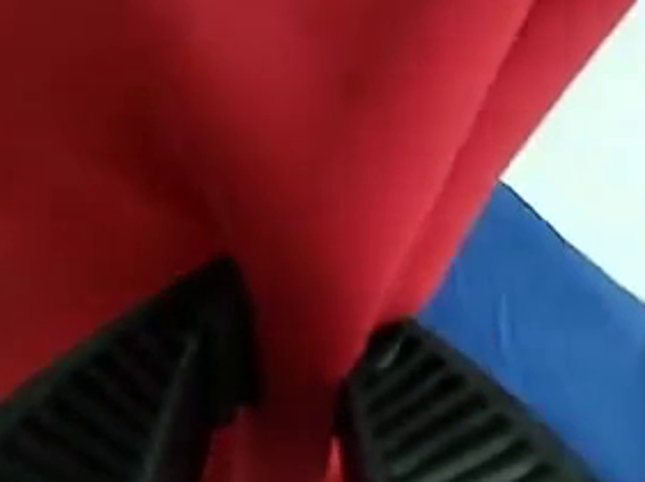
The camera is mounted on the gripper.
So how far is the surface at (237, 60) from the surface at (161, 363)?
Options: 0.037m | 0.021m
0.037m
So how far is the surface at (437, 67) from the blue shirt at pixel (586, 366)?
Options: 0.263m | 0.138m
0.263m
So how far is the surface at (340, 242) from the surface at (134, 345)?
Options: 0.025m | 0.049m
0.025m
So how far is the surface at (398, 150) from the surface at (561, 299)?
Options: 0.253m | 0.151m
0.253m
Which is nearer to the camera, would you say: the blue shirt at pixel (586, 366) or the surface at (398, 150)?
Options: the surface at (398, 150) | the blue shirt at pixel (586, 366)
the surface at (398, 150)
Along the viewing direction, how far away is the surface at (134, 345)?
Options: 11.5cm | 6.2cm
11.5cm
